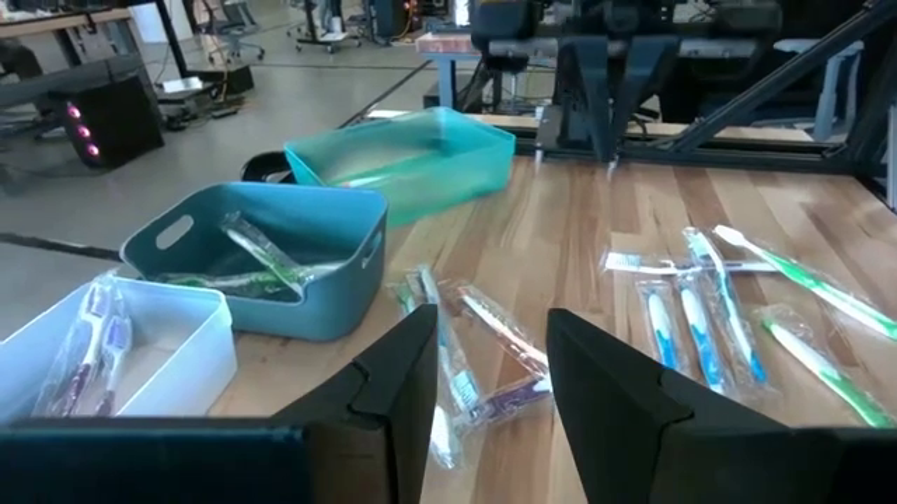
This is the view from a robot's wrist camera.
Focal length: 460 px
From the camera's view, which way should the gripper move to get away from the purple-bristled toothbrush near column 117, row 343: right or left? right
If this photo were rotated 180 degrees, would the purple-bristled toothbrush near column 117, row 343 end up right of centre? yes
